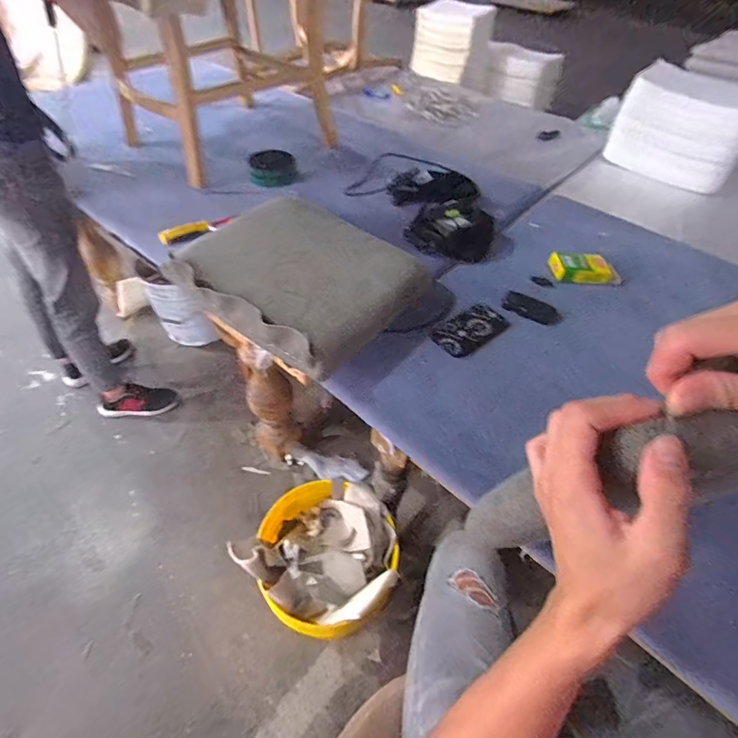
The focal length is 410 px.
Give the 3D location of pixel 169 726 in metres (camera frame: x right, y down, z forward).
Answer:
(-0.487, 0.871, 1.000)

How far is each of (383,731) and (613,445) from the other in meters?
0.60

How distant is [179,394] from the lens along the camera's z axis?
5.082ft

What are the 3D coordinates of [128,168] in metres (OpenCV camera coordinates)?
(-0.709, -0.591, 1.210)

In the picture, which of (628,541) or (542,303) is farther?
(542,303)

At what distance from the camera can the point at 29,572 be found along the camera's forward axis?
1163mm

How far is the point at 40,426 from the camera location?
1464 millimetres

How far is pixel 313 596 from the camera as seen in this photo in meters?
0.89

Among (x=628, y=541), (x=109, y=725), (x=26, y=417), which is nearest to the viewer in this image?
(x=628, y=541)

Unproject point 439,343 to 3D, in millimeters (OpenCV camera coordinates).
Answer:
(138, -49, 798)

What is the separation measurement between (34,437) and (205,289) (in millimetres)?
1180

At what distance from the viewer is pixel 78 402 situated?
151.8 cm

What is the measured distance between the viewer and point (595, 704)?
0.65m

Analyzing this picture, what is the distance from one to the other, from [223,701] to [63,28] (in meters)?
1.81

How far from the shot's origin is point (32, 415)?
1.49 meters

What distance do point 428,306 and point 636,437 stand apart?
59.8cm

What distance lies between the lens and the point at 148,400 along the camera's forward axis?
147.7cm

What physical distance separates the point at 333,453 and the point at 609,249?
1.02 metres

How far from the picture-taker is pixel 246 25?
2.21 meters

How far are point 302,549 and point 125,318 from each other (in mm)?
1380

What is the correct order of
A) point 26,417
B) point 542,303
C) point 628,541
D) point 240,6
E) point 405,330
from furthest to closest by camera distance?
point 240,6 → point 26,417 → point 542,303 → point 405,330 → point 628,541

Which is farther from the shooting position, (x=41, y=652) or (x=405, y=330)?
(x=41, y=652)

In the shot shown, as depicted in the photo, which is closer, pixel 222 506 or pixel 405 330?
pixel 405 330
